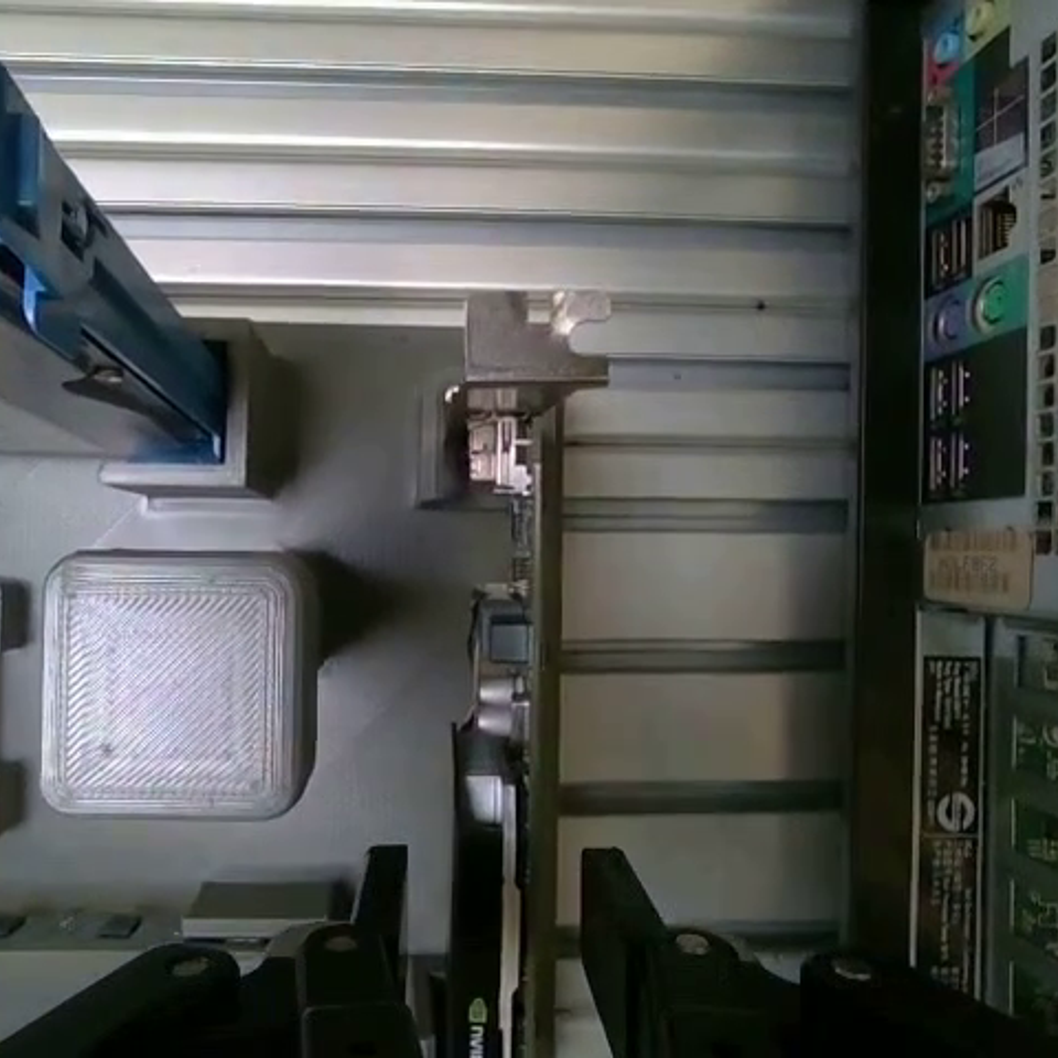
(1) Suppose a depth sensor's output is colored so far things are bright and near things are dark. Which of the gpu or the grey ribbed block at <179, 682> shows up darker?
Solution: The grey ribbed block
(2) If the lens is focused on the grey ribbed block at <179, 682>, should I tell the photographer to turn the focus nearer or farther to sharpen the gpu?
Solution: Farther
(3) In the camera image, which way does the gripper travel when it goes straight from the grey ribbed block at <179, 682> over to the gpu: left or right?
Solution: Right
(4) Assuming the lens faces north, is the grey ribbed block at <179, 682> west or east of the gpu?
Solution: West
